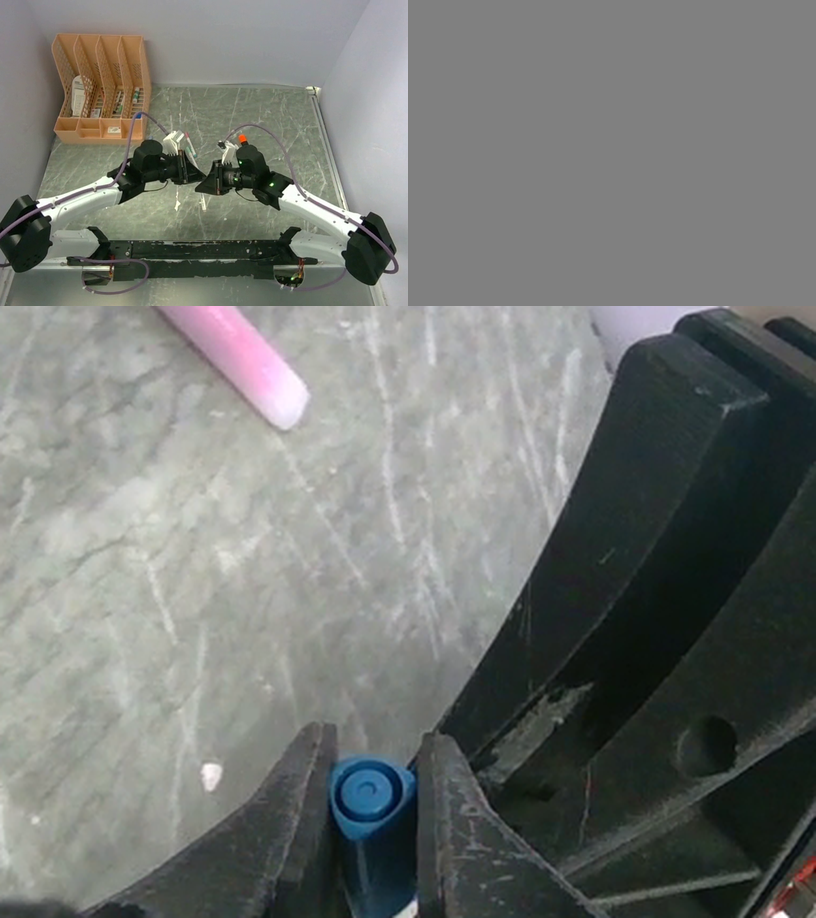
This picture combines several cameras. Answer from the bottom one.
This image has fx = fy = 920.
What distance is the tabletop near (58, 614) from the camera at? 29.9 cm
i need the depth for the surface at (724, 420) 12.7 cm
I need to know which is nearer the camera, the surface at (599, 869) or the surface at (406, 405). the surface at (599, 869)
Please verify whether the lens is less than 50 cm from the surface at (0, 569). Write 1 for yes and 0 for no. 1
What is the distance between the camera and the surface at (166, 375)? 34.3 cm
From the camera, how far is the surface at (414, 574)? 44.5 cm
please estimate depth for the surface at (3, 797) 27.9 cm
